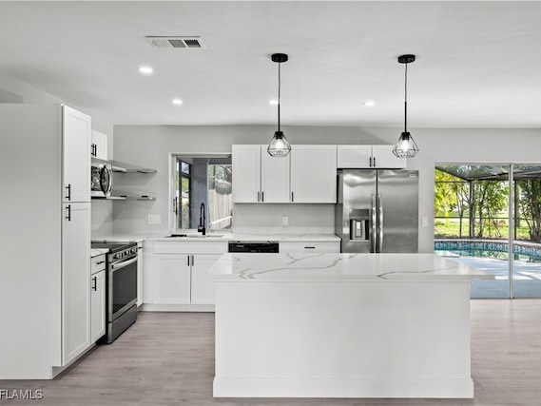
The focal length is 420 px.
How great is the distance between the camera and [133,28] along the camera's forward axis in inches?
96.0

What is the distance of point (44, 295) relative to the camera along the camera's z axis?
305 cm

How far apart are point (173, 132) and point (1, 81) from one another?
7.70 feet

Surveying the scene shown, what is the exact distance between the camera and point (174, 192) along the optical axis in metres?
5.62

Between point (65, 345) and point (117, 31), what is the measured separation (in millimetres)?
2237

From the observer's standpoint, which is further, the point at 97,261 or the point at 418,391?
the point at 97,261

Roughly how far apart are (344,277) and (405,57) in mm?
1573

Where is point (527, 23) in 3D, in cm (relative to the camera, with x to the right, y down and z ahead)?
(146, -102, 232)

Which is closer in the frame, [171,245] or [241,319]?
[241,319]

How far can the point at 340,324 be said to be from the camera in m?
2.74

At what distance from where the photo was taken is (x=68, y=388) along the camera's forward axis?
2939 millimetres

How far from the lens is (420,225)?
5515 mm

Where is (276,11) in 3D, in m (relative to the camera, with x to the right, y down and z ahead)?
(0.03, -1.02, 2.22)

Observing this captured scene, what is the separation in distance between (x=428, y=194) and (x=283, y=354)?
3616mm

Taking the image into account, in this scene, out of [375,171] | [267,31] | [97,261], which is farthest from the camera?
[375,171]

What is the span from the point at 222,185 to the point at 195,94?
194 centimetres

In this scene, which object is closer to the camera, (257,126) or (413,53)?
(413,53)

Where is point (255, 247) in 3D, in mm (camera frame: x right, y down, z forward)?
(-177, 526, 4893)

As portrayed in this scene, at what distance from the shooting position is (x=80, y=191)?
333cm

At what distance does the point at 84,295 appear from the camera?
134 inches

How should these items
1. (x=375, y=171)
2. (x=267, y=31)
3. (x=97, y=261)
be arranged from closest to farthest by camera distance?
(x=267, y=31)
(x=97, y=261)
(x=375, y=171)

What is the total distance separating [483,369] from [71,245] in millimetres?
3304

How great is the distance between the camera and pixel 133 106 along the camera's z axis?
4435mm
